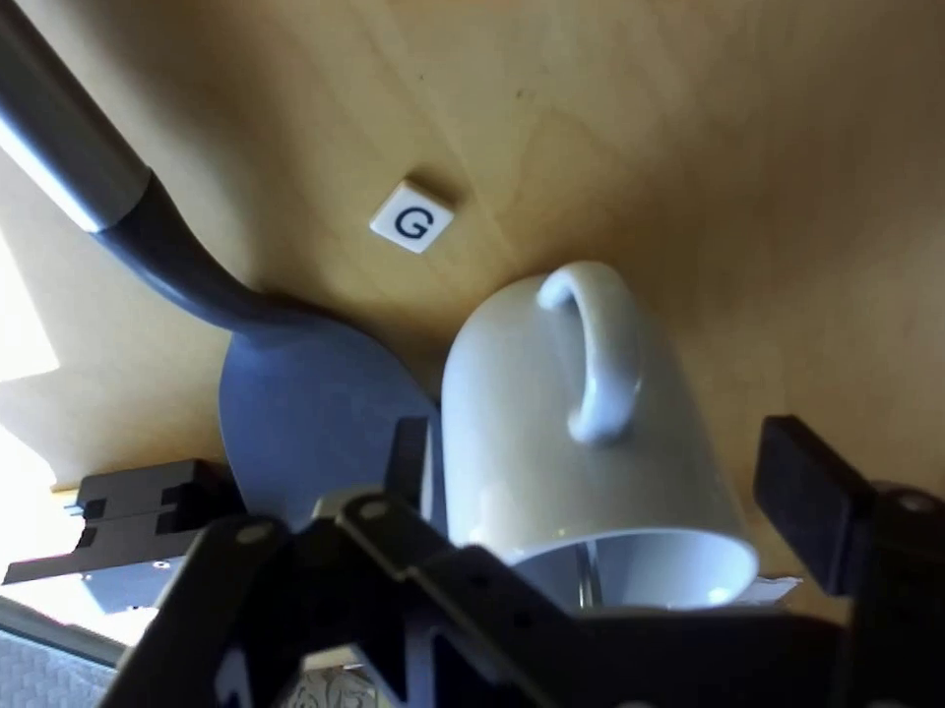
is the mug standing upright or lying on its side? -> It's lying on its side.
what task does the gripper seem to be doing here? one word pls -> Grasping
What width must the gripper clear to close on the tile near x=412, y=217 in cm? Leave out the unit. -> 1.8
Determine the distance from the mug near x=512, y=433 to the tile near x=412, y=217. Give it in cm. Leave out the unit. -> 6.7
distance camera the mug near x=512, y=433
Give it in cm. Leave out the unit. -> 19.0
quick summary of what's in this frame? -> A gripper's dark jaws are around a white mug on a light wooden surface, next to a grey spatula-like utensil and a small white tile with a letter G.
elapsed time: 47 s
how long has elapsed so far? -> 47 seconds
